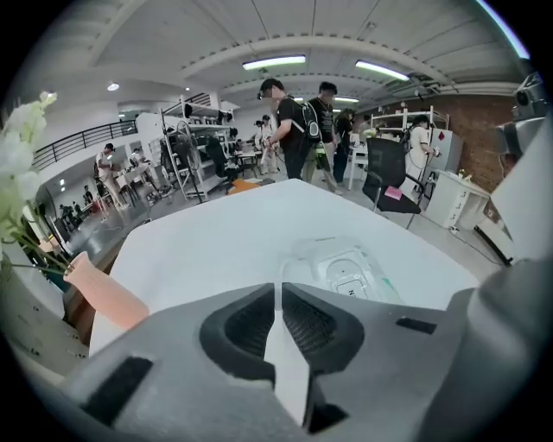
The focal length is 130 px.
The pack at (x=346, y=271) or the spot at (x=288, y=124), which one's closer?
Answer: pack at (x=346, y=271)
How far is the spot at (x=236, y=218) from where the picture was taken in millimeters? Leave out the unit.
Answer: 343
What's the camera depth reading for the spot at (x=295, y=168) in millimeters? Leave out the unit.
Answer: 1562
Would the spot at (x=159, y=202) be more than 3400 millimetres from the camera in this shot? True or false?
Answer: false
